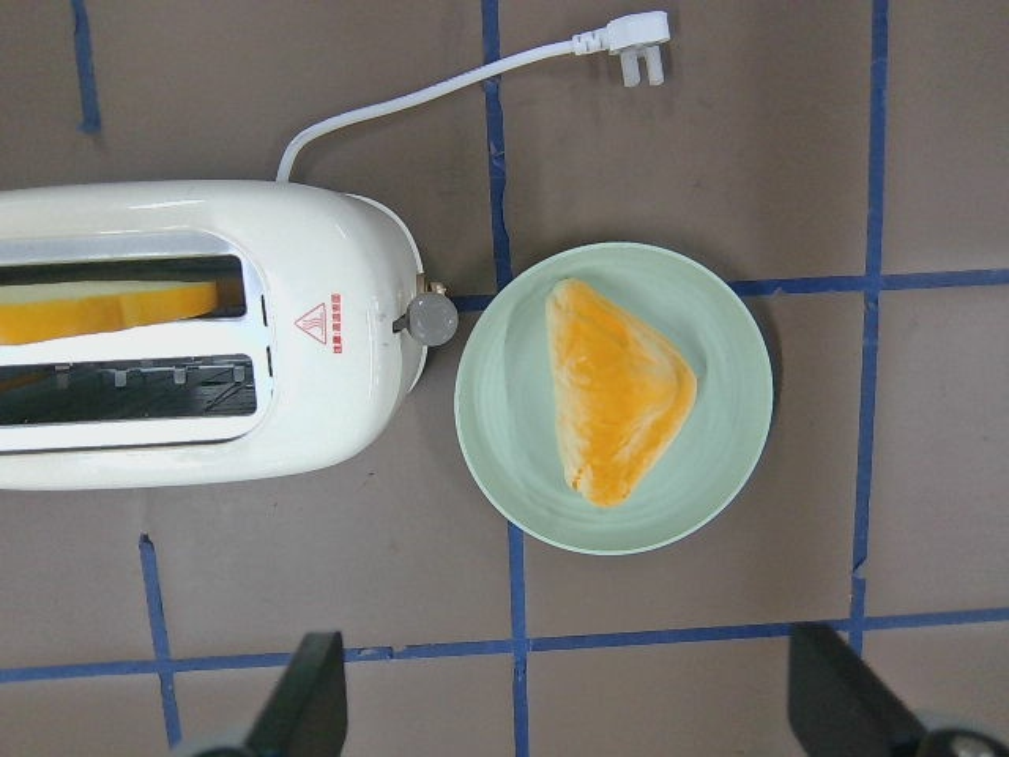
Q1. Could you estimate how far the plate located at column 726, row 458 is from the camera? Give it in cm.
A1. 47.7

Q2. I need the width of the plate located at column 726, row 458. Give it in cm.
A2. 20.1

